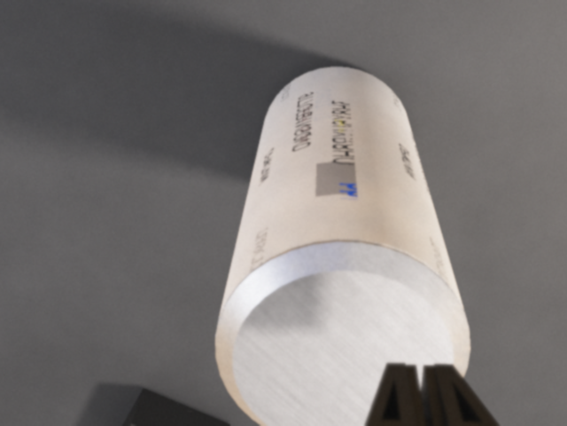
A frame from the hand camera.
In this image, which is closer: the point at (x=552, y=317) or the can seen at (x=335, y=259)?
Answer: the can seen at (x=335, y=259)
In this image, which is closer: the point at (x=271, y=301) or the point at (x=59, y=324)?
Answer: the point at (x=271, y=301)
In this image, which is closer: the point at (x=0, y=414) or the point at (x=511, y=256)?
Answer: the point at (x=511, y=256)
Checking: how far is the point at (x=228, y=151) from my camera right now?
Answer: 0.274m
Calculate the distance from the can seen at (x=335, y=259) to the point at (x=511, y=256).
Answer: 0.168m
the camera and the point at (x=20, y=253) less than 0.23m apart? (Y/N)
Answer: N
